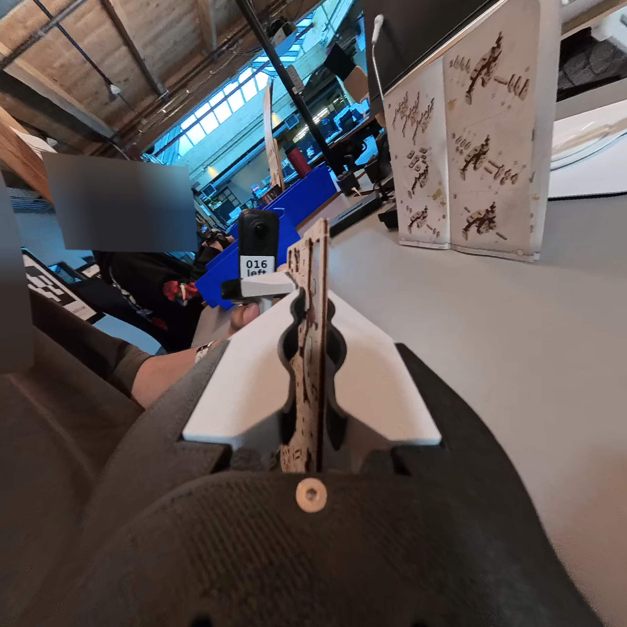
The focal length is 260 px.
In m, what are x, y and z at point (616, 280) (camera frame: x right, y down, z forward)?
(0.184, -0.020, 0.160)

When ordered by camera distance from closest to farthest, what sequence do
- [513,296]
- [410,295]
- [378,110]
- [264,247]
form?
[513,296], [410,295], [264,247], [378,110]

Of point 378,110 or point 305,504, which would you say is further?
point 378,110

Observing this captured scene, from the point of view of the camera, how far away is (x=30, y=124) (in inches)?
141.77

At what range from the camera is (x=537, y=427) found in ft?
0.431

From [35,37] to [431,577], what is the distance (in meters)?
4.422

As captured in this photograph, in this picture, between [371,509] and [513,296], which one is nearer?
[371,509]

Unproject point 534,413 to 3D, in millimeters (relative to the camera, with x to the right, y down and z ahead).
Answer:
(115, 52, 136)

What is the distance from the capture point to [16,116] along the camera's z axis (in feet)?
10.978

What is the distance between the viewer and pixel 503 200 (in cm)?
20.5

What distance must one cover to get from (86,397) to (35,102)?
5.311 m

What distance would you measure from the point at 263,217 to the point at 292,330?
222 mm

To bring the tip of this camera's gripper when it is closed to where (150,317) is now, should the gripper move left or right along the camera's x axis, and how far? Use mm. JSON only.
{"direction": "left", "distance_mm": 672}

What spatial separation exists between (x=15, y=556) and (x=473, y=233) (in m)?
0.432

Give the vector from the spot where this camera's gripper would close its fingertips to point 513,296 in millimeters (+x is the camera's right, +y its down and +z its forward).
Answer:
(149, 2, 43)

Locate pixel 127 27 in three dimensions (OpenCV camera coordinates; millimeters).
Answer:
(-2233, -3427, 3153)

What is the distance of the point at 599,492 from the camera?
0.345 ft

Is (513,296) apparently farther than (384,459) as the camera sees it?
Yes

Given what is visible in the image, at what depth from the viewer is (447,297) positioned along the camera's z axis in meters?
0.236

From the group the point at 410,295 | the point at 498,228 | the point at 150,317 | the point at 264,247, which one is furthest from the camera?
the point at 150,317

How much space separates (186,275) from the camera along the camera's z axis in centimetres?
110.5

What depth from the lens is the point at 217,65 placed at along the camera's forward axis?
494.1 centimetres

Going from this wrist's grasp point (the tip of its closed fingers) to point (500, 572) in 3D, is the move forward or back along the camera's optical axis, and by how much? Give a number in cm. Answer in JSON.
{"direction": "back", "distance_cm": 11.2}

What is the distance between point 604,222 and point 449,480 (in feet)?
0.832

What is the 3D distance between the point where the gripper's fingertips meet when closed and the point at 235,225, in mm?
1158

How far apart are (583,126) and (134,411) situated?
24.62 inches

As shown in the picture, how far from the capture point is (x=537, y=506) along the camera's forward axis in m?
0.112
